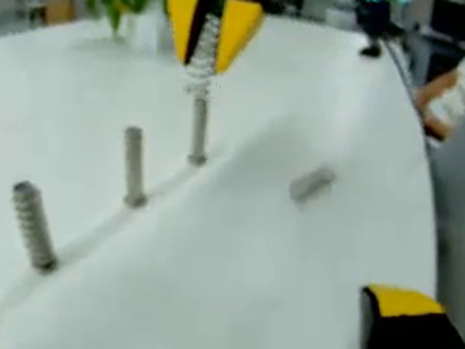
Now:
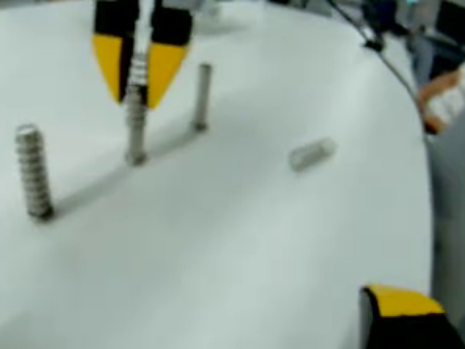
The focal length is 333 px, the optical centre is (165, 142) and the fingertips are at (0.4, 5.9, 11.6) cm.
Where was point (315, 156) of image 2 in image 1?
[320, 183]
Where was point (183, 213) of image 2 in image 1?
[186, 255]
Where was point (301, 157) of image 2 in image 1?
[304, 186]
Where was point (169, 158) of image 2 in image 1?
[171, 196]
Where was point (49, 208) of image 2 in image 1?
[51, 259]
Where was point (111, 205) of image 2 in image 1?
[113, 252]
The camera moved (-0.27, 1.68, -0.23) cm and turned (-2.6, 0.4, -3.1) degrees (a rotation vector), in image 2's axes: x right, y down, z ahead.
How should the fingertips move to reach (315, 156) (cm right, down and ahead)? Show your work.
Match in image 1: (320, 183)
Lens distortion: too large to triangulate
Depth ≈ 25.4 cm
Right of the camera ≈ 12.3 cm
Down from the camera ≈ 1.1 cm
From the fingertips = (right, down, depth) - fingertips = (12.3, 1.1, 25.4) - (0.4, 5.9, 11.6) = (11.9, -4.8, 13.8) cm
Is that point where the fingertips would close? no
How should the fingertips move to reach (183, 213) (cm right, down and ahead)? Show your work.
Match in image 1: (186, 255)
Lens distortion: too large to triangulate
Depth ≈ 19.7 cm
Right of the camera = (x - centre x) · depth / focal length = (183 - 165) · 19.7 / 333 = 1.1 cm
Down from the camera = (y - centre y) · depth / focal length = (213 - 142) · 19.7 / 333 = 4.2 cm
From the fingertips = (right, down, depth) - fingertips = (1.1, 4.2, 19.7) - (0.4, 5.9, 11.6) = (0.7, -1.7, 8.1) cm
Is that point where the fingertips would close? no
